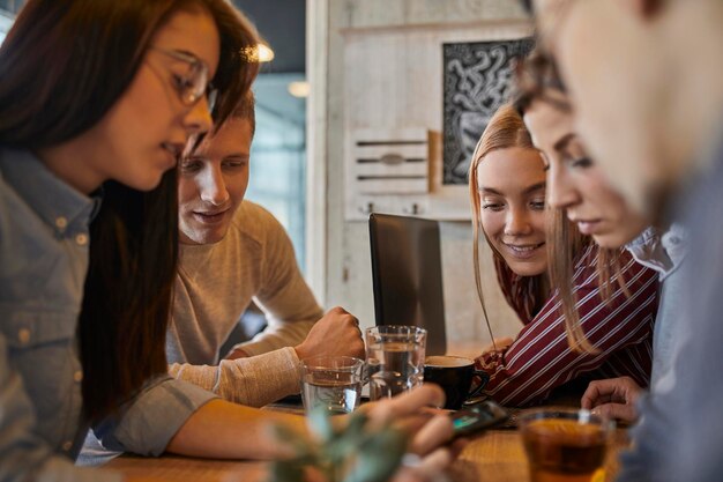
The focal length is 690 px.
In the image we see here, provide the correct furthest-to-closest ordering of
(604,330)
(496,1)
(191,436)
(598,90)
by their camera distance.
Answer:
(496,1) → (604,330) → (191,436) → (598,90)

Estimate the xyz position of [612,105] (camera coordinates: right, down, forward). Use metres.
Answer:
(0.20, -0.11, 0.55)

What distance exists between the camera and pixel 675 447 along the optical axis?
479 millimetres

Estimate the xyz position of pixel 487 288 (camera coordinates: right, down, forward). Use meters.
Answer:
(0.58, 0.22, 3.19)

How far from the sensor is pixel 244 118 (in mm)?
1514

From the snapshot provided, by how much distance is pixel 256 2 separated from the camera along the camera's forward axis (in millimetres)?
3525

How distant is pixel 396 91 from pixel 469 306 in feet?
3.51

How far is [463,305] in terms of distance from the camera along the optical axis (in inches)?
127

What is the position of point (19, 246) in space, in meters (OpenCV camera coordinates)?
(-0.37, 0.01, 0.75)

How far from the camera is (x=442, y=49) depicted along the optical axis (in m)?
3.25

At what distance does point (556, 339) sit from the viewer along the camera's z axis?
125 cm

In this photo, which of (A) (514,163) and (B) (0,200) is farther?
(A) (514,163)

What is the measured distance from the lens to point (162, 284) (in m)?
1.03

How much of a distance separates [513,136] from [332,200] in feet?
6.37

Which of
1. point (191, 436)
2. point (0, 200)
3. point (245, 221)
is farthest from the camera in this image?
point (245, 221)

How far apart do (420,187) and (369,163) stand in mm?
282

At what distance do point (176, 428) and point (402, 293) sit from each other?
733 mm

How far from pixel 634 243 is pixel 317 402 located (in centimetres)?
59

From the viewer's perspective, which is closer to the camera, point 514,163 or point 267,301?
point 514,163

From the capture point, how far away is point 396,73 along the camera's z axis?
329cm

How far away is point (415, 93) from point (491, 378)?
86.6 inches

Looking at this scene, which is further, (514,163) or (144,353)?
(514,163)

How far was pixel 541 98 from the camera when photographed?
0.68 meters
